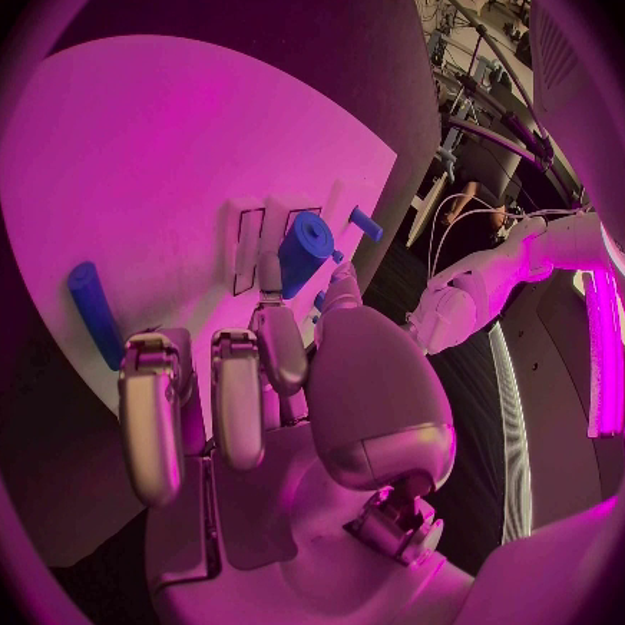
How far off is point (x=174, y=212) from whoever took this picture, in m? 0.076 meters
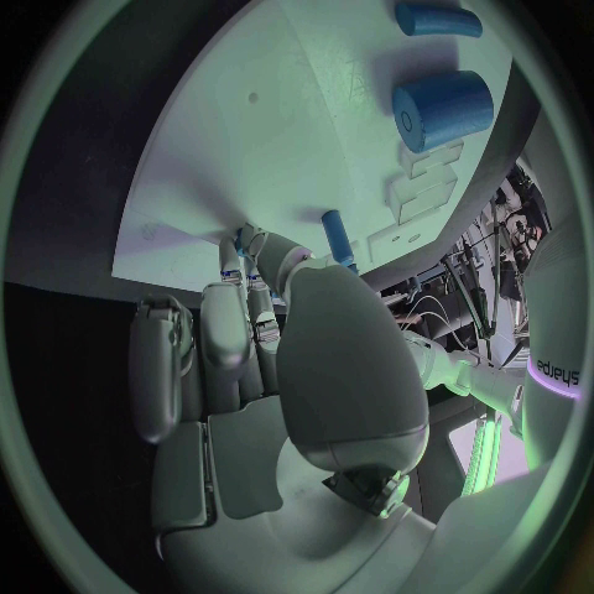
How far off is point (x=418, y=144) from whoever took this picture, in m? 0.062 meters
